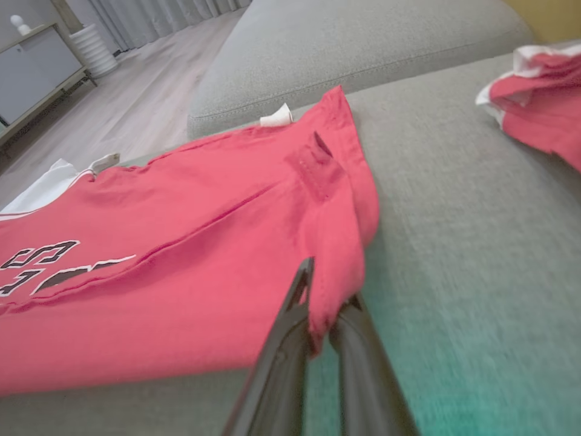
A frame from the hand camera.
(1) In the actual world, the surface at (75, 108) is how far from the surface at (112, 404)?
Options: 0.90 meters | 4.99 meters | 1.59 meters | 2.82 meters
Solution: 2.82 meters
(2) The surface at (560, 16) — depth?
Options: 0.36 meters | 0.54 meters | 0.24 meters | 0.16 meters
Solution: 0.36 meters
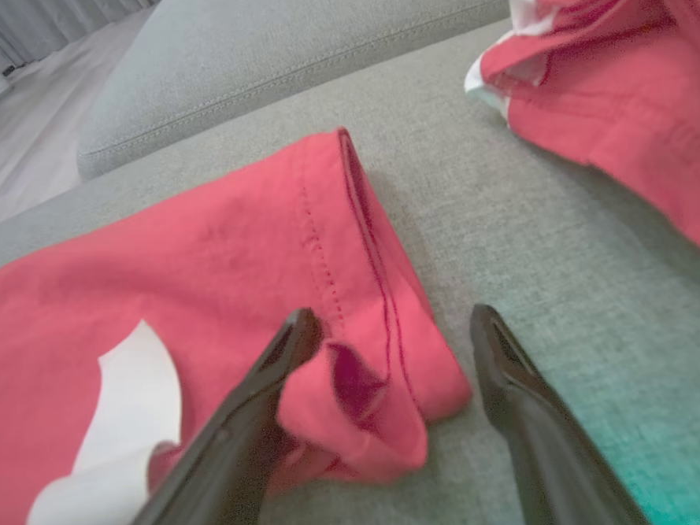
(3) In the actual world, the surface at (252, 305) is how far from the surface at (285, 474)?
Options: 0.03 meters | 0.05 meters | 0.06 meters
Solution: 0.05 meters
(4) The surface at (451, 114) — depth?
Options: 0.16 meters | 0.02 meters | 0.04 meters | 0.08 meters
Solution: 0.16 meters
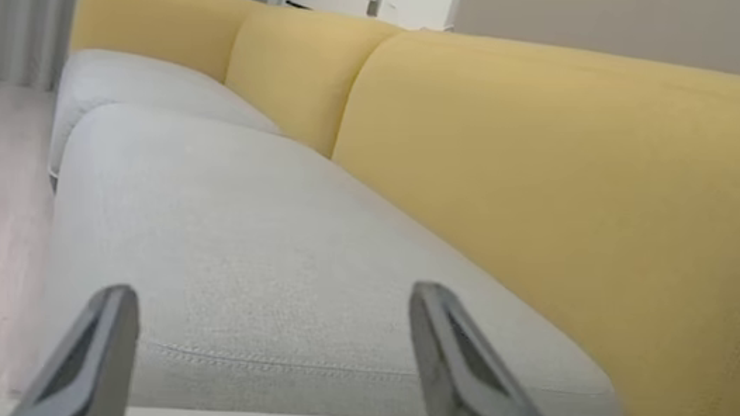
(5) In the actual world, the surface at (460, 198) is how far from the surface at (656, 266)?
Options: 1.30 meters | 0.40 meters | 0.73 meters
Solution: 0.40 meters
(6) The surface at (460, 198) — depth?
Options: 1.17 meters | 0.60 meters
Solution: 1.17 meters
